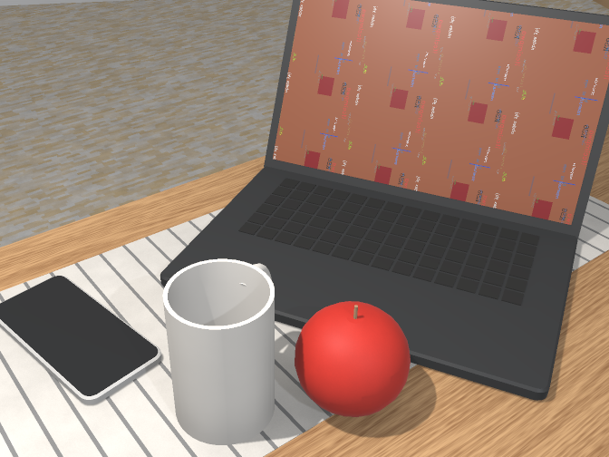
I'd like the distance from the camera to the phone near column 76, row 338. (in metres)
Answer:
0.557 meters.
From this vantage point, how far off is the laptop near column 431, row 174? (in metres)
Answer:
0.727 meters.
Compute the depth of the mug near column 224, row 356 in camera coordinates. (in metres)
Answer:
0.441 meters.
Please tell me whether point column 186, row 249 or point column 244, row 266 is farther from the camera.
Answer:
Point column 186, row 249.
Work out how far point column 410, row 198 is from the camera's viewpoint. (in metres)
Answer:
0.738 meters.
